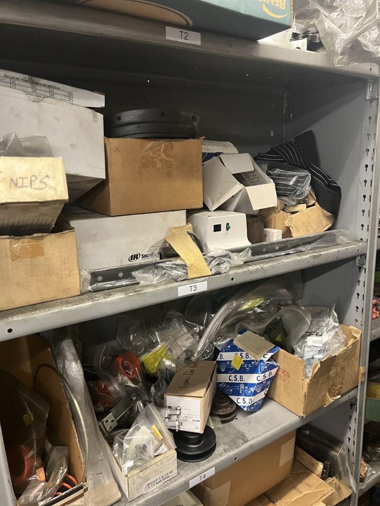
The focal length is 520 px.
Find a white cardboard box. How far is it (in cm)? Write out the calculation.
Pixel: (119, 236)
Endpoints: (76, 241), (185, 223)
Size in the image = √((185 − 76)² + (241 − 223)²) = 110 px
Real size ≈ 27.8 cm
Distance from the camera = focal length × real size / size in the image = 520 × 27.8 / 110 = 131.4 cm
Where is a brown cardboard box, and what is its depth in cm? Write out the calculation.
Pixel: (148, 177)
Endpoints: (79, 199), (201, 165)
Size in the image = √((201 − 79)² + (199 − 165)²) = 127 px
Real size ≈ 32.3 cm
Distance from the camera = focal length × real size / size in the image = 520 × 32.3 / 127 = 132.3 cm
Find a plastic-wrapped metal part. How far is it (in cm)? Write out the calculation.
Pixel: (212, 262)
Endpoints: (80, 284), (354, 236)
Size in the image = √((354 − 80)² + (284 − 236)²) = 278 px
Real size ≈ 72.6 cm
Distance from the camera = focal length × real size / size in the image = 520 × 72.6 / 278 = 135.8 cm
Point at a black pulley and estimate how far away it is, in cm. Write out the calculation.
Pixel: (153, 124)
Endpoints: (104, 124), (197, 124)
Size in the image = 197 − 104 = 93 px
Real size ≈ 23.9 cm
Distance from the camera = focal length × real size / size in the image = 520 × 23.9 / 93 = 133.6 cm
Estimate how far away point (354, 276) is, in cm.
179.2
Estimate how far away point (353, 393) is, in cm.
179.3
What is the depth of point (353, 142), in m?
1.741
